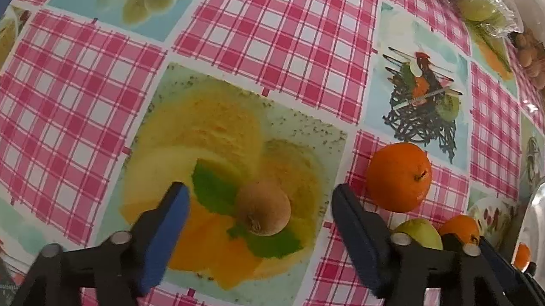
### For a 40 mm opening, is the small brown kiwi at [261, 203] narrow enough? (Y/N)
Y.

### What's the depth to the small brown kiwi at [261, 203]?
10.8 cm.

